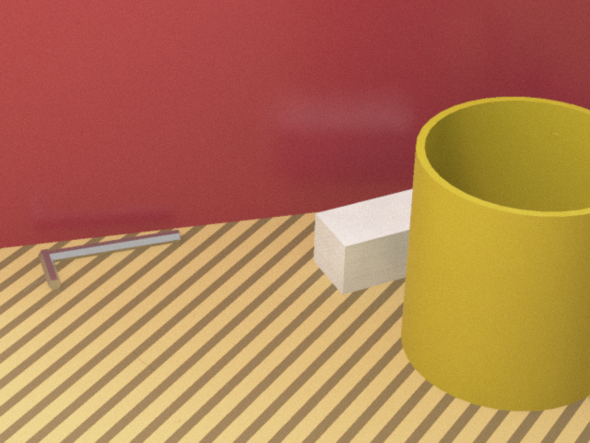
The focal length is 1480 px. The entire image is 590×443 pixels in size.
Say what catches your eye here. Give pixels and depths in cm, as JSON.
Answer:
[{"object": "mug", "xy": [498, 262], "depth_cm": 50.2}]

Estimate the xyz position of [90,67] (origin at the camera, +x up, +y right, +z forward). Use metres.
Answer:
(0.060, -0.080, 0.578)

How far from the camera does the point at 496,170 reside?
0.57 m

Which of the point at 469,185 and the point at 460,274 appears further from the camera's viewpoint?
the point at 469,185

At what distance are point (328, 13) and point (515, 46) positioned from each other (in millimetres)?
85

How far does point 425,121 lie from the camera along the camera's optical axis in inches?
24.77

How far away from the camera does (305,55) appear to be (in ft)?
1.96

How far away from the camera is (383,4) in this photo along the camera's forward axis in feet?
1.95

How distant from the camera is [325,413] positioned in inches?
20.92

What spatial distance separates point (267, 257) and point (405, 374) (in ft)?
0.30

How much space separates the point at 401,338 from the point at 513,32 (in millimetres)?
141

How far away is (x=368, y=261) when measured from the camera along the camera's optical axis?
0.59 metres

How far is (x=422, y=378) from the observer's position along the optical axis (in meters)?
0.55

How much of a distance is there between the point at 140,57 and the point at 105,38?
0.02m

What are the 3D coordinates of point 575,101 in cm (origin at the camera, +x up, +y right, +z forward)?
(5.2, 12.2, 64.2)

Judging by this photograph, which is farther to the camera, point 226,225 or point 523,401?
point 226,225

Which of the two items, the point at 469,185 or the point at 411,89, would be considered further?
the point at 411,89

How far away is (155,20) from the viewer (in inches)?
22.57
